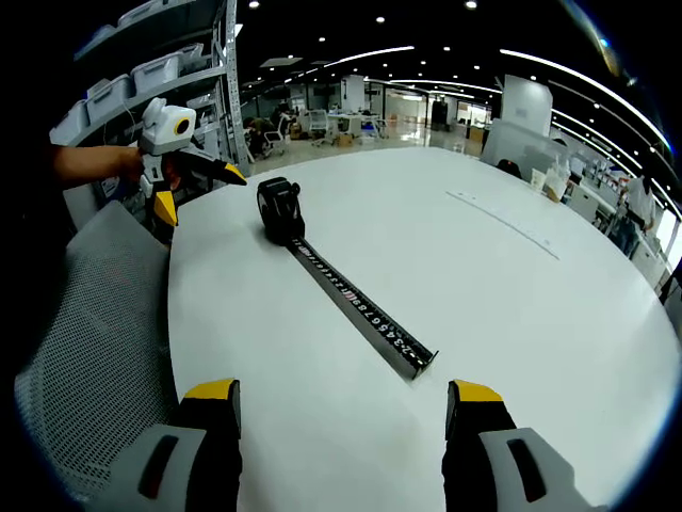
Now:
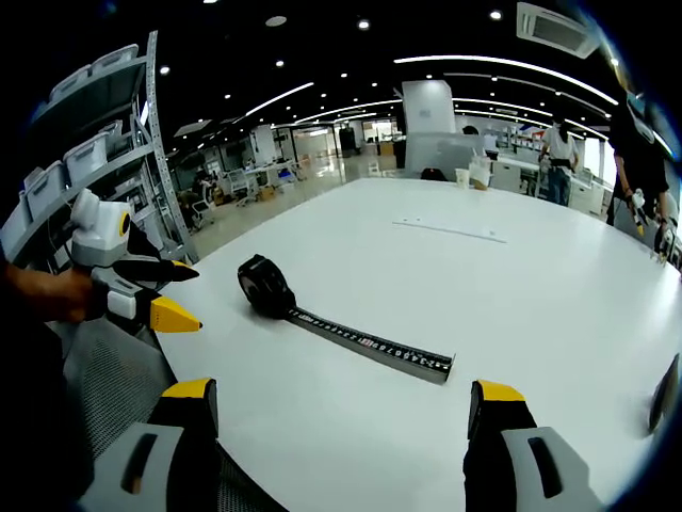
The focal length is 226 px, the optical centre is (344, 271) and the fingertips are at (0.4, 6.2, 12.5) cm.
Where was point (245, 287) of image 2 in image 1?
[260, 205]
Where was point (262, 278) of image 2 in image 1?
[273, 197]
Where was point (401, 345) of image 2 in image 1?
[384, 313]
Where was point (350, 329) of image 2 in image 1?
[340, 275]
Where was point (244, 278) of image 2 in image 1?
[260, 195]
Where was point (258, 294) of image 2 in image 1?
[267, 214]
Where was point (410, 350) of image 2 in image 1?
[391, 323]
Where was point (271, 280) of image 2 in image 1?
[281, 201]
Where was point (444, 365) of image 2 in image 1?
[420, 359]
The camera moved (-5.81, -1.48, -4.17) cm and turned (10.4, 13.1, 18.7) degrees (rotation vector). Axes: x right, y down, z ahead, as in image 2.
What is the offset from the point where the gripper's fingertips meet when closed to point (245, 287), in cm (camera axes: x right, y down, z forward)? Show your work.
Match in image 1: (260, 205)
Lens distortion: small
Corrected for the turn = (260, 205) rotated by (-10.4, -13.1, -18.7) degrees = (186, 284)
Parallax in x = 186 - 245 = -59 px
Pixels from centre = 186 - 344 = -158 px
Depth = (focal length * move right - pixels from centre * move ahead) / parallax = (226 * (-5.81) - (-158) * (-4.17)) / (-59) = (-1313.06 - 658.86) / (-59) = -1971.92 / (-59) = 33.4 cm
Right of the camera ≈ -15.6 cm
Down from the camera ≈ 2.5 cm
Offset = (right, down, depth) - fingertips = (-15.6, 2.5, 33.4) - (0.4, 6.2, 12.5) = (-16.0, -3.7, 20.9) cm
Would closing now pinch that exact spot? no
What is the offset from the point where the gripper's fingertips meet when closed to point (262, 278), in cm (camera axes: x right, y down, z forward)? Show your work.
Match in image 1: (273, 197)
Lens distortion: small
Corrected for the turn = (273, 197) rotated by (-10.4, -13.1, -18.7) degrees = (199, 271)
Parallax in x = 199 - 262 = -63 px
Pixels from centre = 199 - 344 = -145 px
Depth = (focal length * move right - pixels from centre * move ahead) / parallax = (226 * (-5.81) - (-145) * (-4.17)) / (-63) = (-1313.06 - 604.65) / (-63) = -1917.71 / (-63) = 30.4 cm
Right of the camera ≈ -11.5 cm
Down from the camera ≈ 1.0 cm
Offset = (right, down, depth) - fingertips = (-11.5, 1.0, 30.4) - (0.4, 6.2, 12.5) = (-11.9, -5.2, 17.9) cm
Would closing now pinch that exact spot? no
